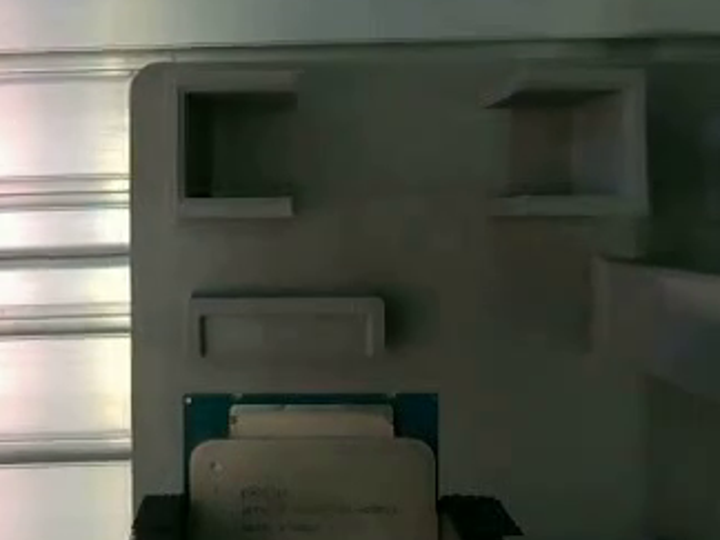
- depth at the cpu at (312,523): 6 in.
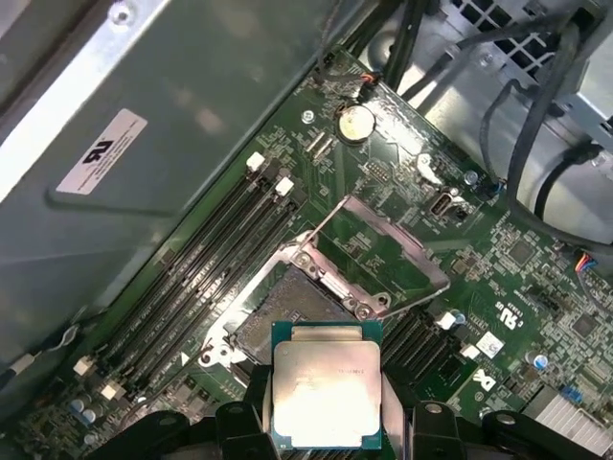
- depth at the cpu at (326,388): 6 in.
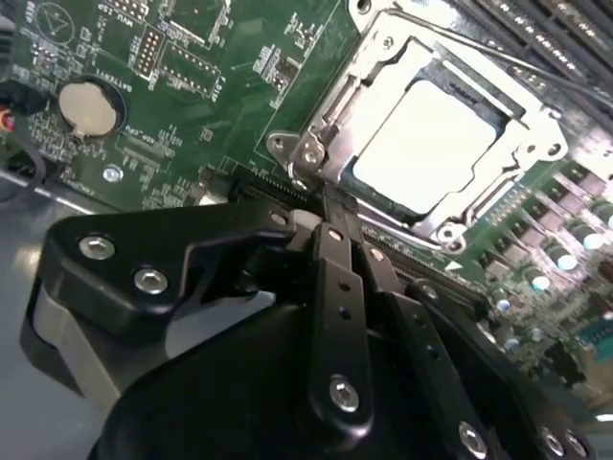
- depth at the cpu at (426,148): 6 in.
